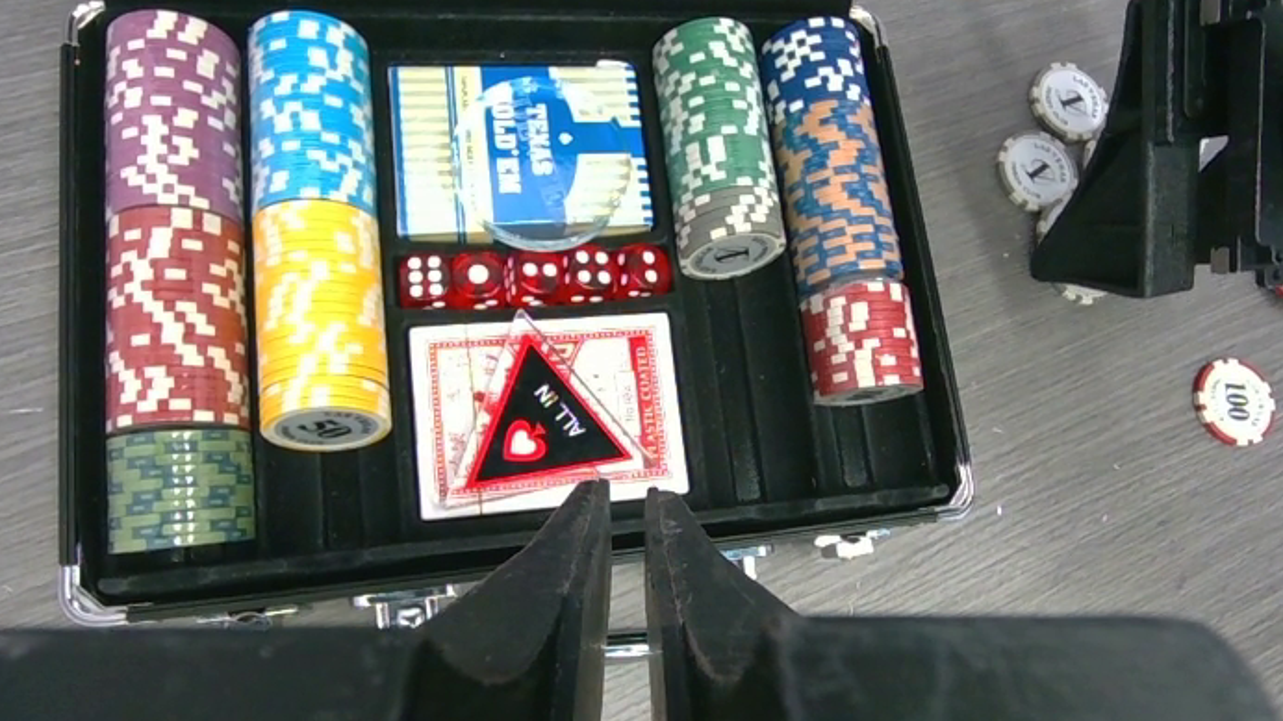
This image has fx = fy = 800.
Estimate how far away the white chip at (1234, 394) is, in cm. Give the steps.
Actual span ≈ 4.0 cm
Edges: (1234, 358), (1234, 445)
Span in pixels = 445 - 358 = 87 px
Distance = focal length × actual span / span in pixels = 800 × 4.0 / 87 = 36.8 cm
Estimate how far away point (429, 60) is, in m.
0.291
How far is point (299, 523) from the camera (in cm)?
26.2
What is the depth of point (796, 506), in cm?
27.1
